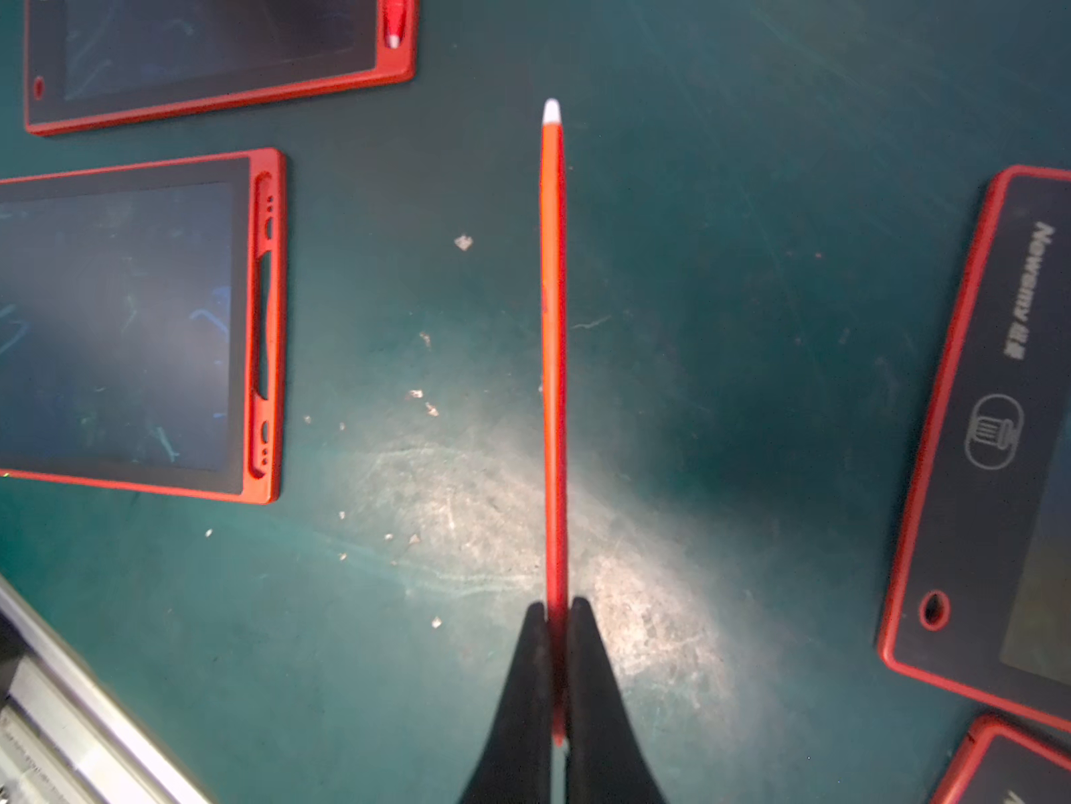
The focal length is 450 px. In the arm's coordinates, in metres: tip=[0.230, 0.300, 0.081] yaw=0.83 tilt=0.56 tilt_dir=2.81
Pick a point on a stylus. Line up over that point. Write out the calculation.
Stylus: at (550, 160)
Going straight down, the gripper lands at: (599, 536)
Error right in the picture ≈ 0.001 m
Error up in the picture ≈ 0.091 m
Picture right, in the arm's axes = (cos(yaw), sin(yaw)) = (cos(0.83), sin(0.83)) = (0.675, 0.738)
Picture up, in the arm's axes = (-sin(yaw), cos(yaw)) = (-0.738, 0.675)
Move = error right · picture right + error up · picture up = 0.001 · (0.675, 0.738) + 0.091 · (-0.738, 0.675) = (-0.066, 0.062) m
New position = tip + move = (0.230, 0.300) + (-0.066, 0.062) = (0.164, 0.362) m
Length of the move = √((-0.066)² + 0.062²) = 0.091 m
Lined up already (within 0.02 m)? 0.091 ≥ 0.02, so no
